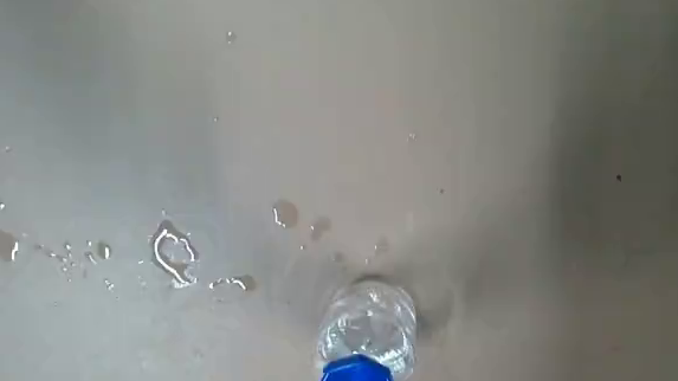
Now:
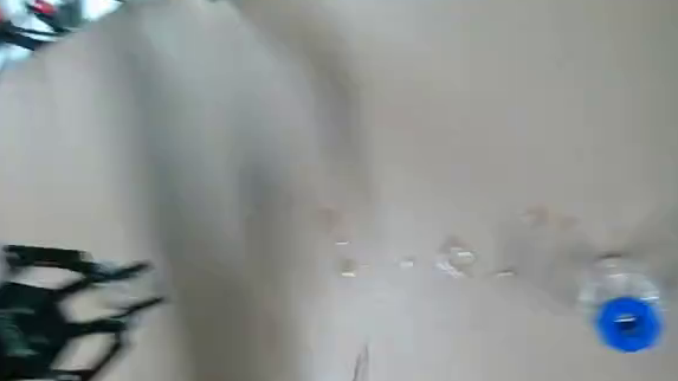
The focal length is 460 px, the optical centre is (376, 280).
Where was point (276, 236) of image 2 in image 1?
out of view
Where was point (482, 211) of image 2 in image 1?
[210, 193]
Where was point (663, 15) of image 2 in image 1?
out of view
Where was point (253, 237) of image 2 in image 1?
out of view
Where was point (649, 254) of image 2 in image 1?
[414, 284]
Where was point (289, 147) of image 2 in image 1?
out of view
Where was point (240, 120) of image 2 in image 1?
out of view
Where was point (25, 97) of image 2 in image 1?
out of view
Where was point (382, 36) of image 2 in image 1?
out of view
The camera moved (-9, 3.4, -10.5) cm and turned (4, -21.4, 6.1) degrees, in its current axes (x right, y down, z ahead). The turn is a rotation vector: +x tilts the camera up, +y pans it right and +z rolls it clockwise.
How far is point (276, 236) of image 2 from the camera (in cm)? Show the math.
In image 1: out of view, so can't triangulate
Depth by eye ≈ 49.0 cm
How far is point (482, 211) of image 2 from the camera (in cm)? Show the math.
In image 1: (210, 193)
Lens distortion: small
With the camera's turn undone = (210, 193) rotated by (-4, 21.4, -6.1) degrees = (383, 238)
Parallax in x = 383 − 482 = -99 px
Pixels from centre = 383 − 376 = 7 px
Depth = (focal length × move right − pixels from centre × move ahead) ÷ parallax = (460 × (-9) − 7 × (-10.5)) ÷ (-99) = (-4140 − (-73.5)) ÷ (-99) = -4066.5 ÷ (-99) = 41.1 cm
